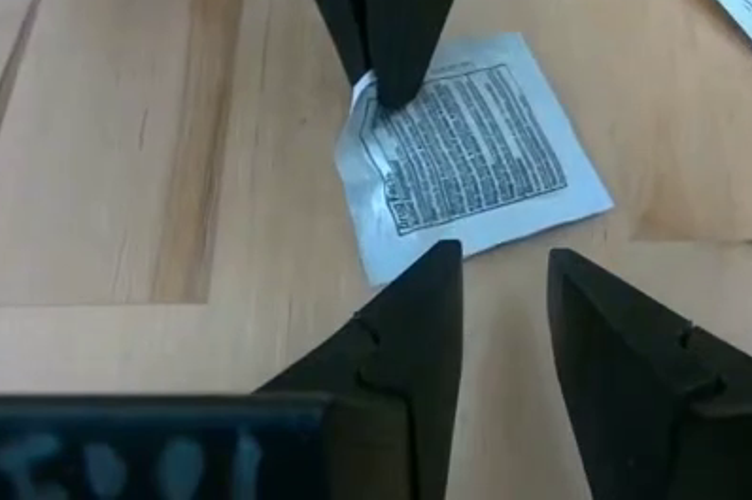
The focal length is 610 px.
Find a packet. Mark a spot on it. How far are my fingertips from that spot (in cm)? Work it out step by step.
Where the fingertips would meet: pixel (502, 272), depth ~ 11.0 cm
Packet: pixel (463, 155), depth ~ 13.6 cm
Ahead = object depth - fingertip depth = 13.6 - 11.0 = 2.6 cm
Right of the fingertips ~ -0.6 cm
Down from the fingertips ~ -2.1 cm
Total distance = sqrt(ahead**2 + right**2 + down**2) = sqrt(2.6**2 + (-0.6)**2 + (-2.1)**2) = 3.4 cm
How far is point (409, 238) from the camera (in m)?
0.124
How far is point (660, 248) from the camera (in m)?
0.134
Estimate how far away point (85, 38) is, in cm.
13.3
